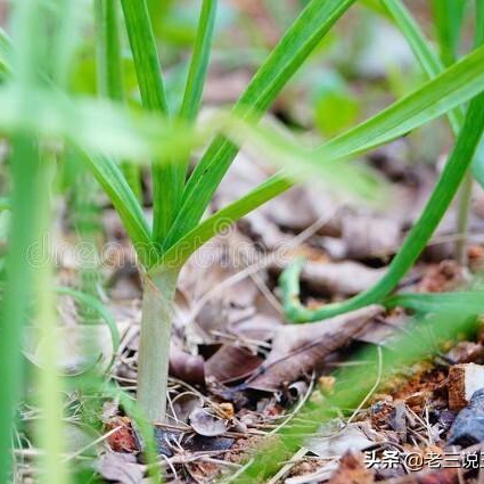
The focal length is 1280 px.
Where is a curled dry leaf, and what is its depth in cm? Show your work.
Position in the image: (308, 347)
Edge pixels: (247, 385), (378, 306)
Apparent size = √((378 - 247)² + (385 - 306)²) = 153 px
Physical size ≈ 6.2 cm
Distance = focal length × physical size / apparent size = 1280 × 6.2 / 153 = 51.9 cm
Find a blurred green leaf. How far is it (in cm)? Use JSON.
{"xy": [49, 122], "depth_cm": 32.9}
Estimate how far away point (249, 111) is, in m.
0.439
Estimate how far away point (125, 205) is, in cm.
44.1
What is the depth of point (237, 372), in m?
0.517
